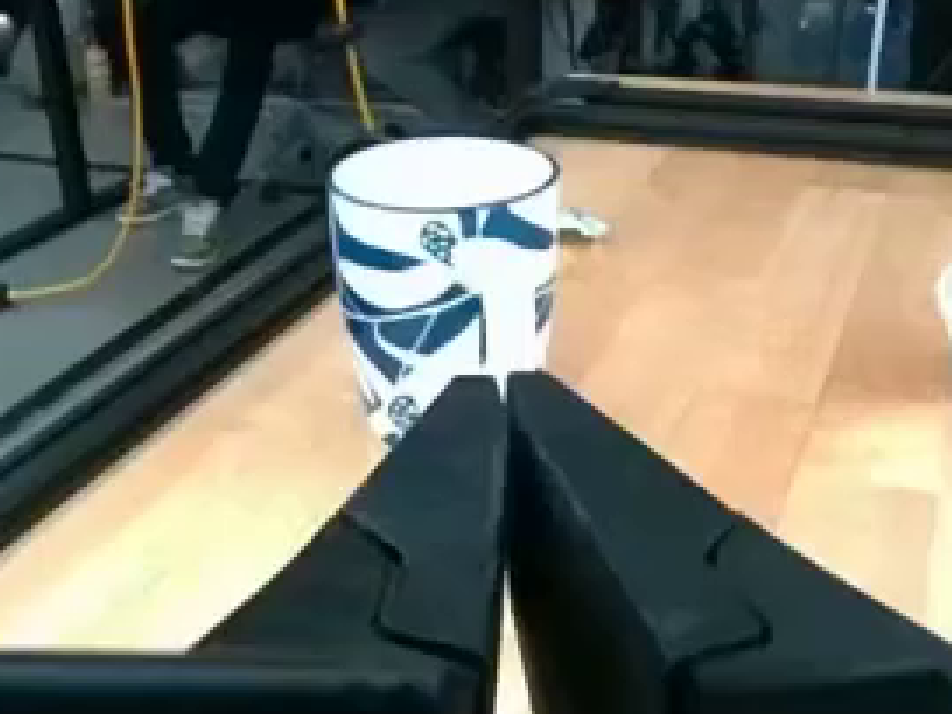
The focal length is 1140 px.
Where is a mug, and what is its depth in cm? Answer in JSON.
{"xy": [442, 274], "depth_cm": 38.9}
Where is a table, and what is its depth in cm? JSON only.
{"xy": [754, 344], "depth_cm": 50.5}
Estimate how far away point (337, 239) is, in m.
0.410
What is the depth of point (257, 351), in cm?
52.6
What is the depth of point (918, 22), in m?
1.029
